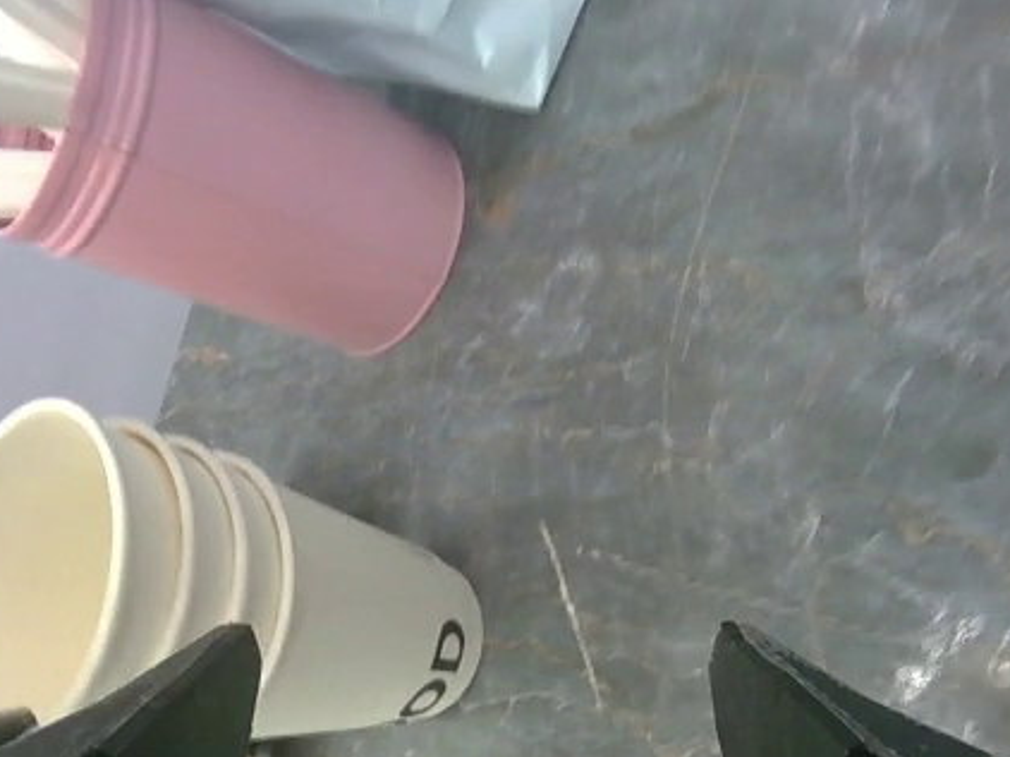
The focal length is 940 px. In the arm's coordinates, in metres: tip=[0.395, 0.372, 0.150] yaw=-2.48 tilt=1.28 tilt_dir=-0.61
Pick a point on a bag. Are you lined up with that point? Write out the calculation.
Bag: pixel (470, 17)
Spot straight below the gripper: (855, 702)
Error right in the picture ≈ -0.086 m
Error up in the picture ≈ 0.244 m
Picture right, in the arm's axes = (cos(yaw), sin(yaw)) = (cos(-2.48), sin(-2.48)) = (-0.789, -0.614)
Picture up, in the arm's axes = (-sin(yaw), cos(yaw)) = (0.614, -0.789)
Move = error right * picture right + error up * picture up = -0.086 * (-0.789, -0.614) + 0.244 * (0.614, -0.789) = (0.218, -0.140) m
Goal = tip + move = (0.395, 0.372) + (0.218, -0.140) = (0.613, 0.232) m
Distance to move = sqrt(0.218^2 + (-0.140)^2) = 0.259 m
Lined up (within 0.02 m)? 0.259 >= 0.02, so no
